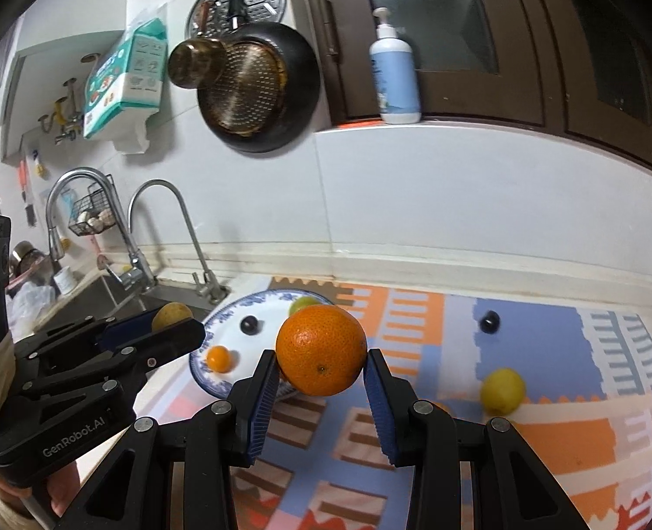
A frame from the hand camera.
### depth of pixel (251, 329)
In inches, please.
~14.3 inches

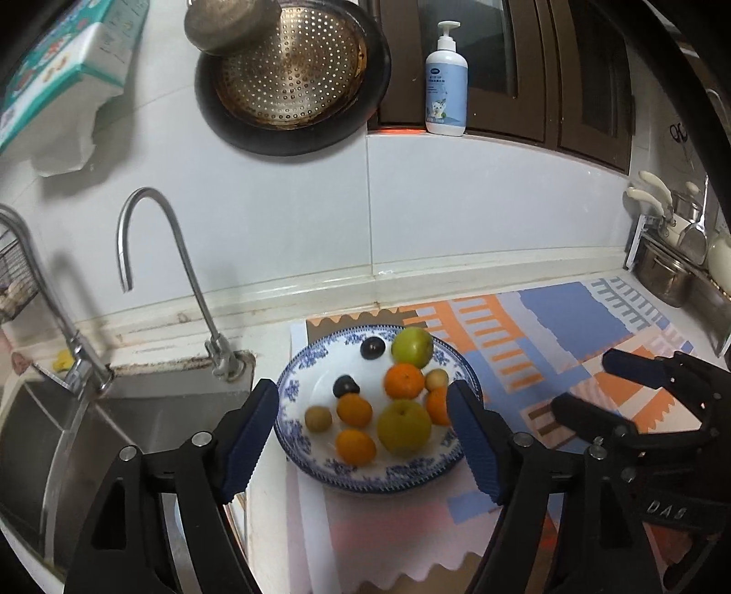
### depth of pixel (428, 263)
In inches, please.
~16.8 inches

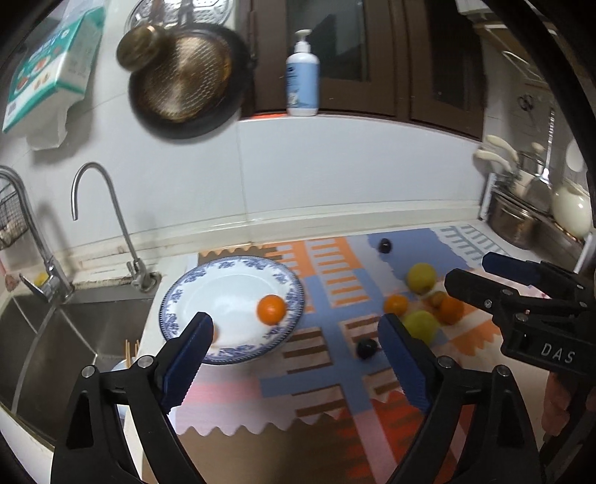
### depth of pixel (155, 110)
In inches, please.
~10.6 inches

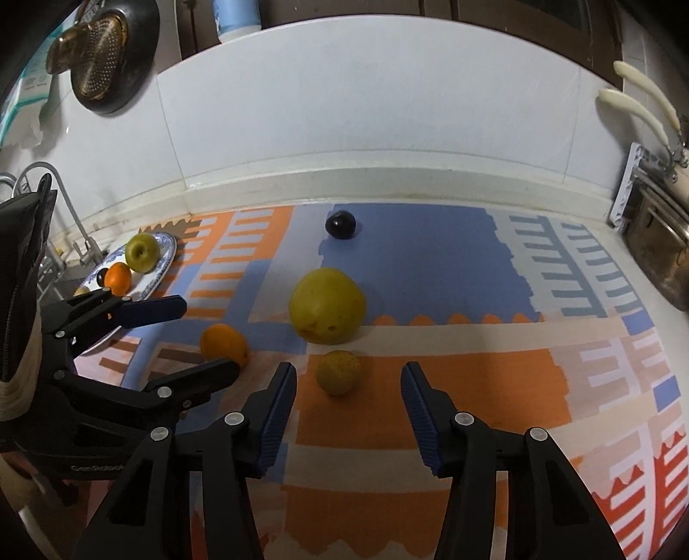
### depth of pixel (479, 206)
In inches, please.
~11.7 inches

